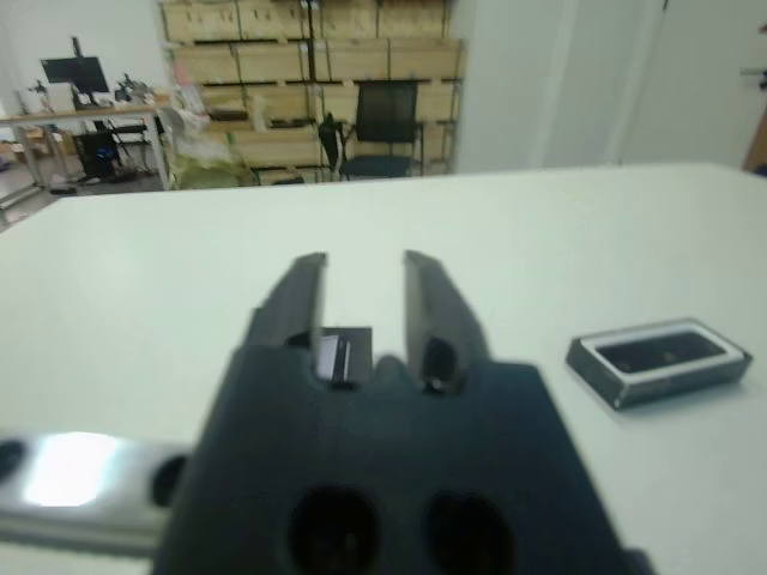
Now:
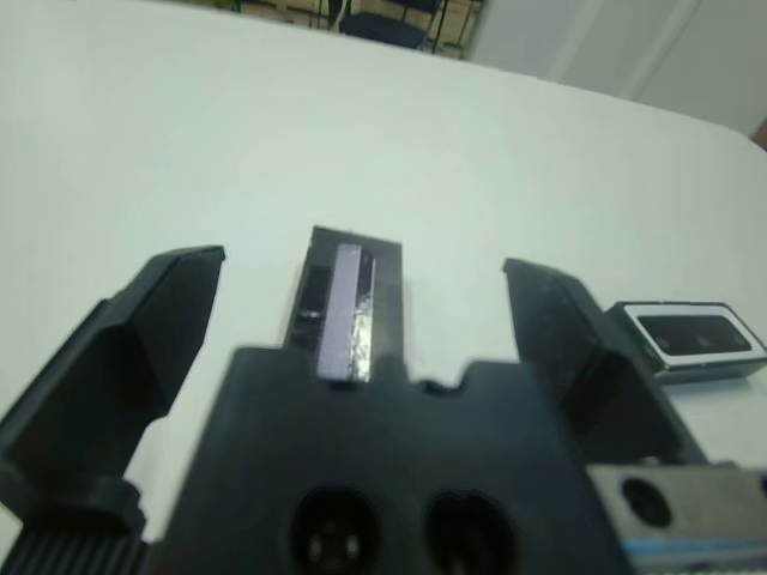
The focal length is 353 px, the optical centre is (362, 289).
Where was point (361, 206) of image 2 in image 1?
[346, 306]
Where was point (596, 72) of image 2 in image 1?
[572, 148]
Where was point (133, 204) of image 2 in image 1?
[169, 340]
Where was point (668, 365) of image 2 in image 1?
[627, 385]
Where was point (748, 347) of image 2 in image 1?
[722, 353]
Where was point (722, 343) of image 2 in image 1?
[692, 354]
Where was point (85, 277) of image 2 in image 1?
[132, 399]
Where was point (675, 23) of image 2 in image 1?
[630, 89]
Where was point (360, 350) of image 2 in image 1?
hidden
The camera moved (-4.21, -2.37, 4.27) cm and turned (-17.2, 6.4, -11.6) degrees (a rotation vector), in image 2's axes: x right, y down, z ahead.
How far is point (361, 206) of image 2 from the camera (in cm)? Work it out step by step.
Match in image 1: (346, 306)
Lens distortion: small
Without the rotation = (346, 306) rotated by (17.2, -6.4, 11.6) degrees = (313, 190)
Disparity in x = 313 - 361 = -48 px
Pixels from centre = 313 - 362 = -49 px
Depth = (focal length * move right - pixels from centre * move ahead) / disparity = (353 * (-4.21) - (-49) * 4.27) / (-48) = (-1486.13 - (-209.23)) / (-48) = -1276.9 / (-48) = 26.6 cm
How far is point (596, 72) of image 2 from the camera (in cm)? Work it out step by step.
Match in image 1: (572, 148)
Lens distortion: small
Without the rotation = (572, 148) rotated by (17.2, -6.4, 11.6) degrees = (587, 70)
Disparity in x = 587 - 596 = -9 px, too small to triangulate
Depth: about 216.5 cm
